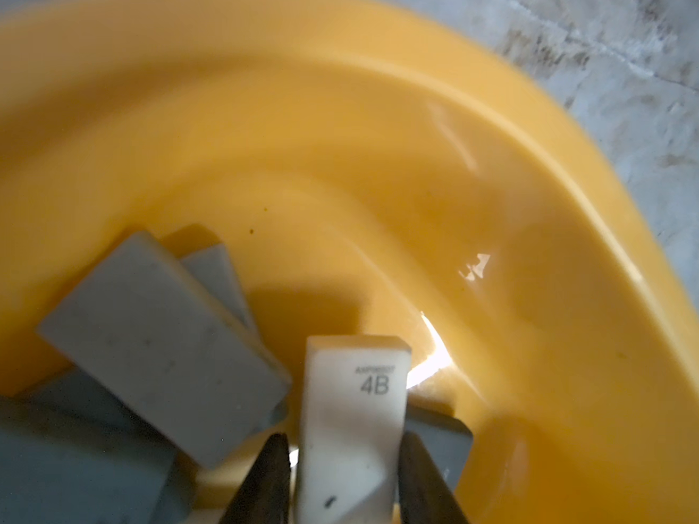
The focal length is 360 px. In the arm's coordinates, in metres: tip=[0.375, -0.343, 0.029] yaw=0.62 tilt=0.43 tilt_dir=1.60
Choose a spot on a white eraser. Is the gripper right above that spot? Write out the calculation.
White eraser: pixel (352, 414)
Spot straight below the gripper: (346, 451)
Error right in the image ≈ -0.001 m
Error up in the image ≈ 0.016 m
Image right, in the arm's axes = (cos(yaw), sin(yaw)) = (cos(0.62), sin(0.62)) = (0.814, 0.581)
Image up, in the arm's axes = (-sin(yaw), cos(yaw)) = (-0.581, 0.814)
Move = error right × image right + error up × image up = -0.001 × (0.814, 0.581) + 0.016 × (-0.581, 0.814) = (-0.010, 0.012) m
Target = tip + move = (0.375, -0.343) + (-0.010, 0.012) = (0.365, -0.331) m
Length of the move = √((-0.010)² + 0.012²) = 0.016 m
Lined up (within 0.02 m)? 0.016 < 0.02, so yes
